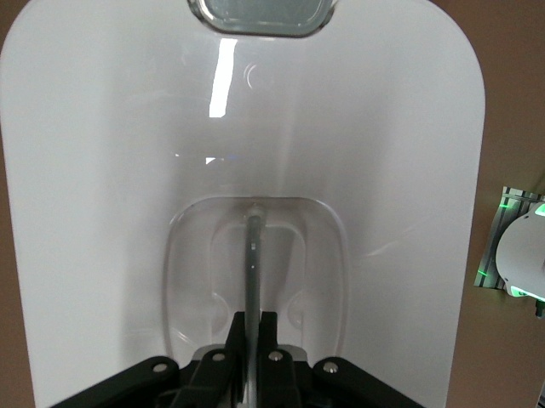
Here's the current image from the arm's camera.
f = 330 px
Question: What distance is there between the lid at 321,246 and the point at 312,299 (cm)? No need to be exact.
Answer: About 3 cm.

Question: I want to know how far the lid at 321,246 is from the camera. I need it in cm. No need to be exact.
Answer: About 17 cm.

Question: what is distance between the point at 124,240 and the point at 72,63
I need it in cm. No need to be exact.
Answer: About 8 cm.

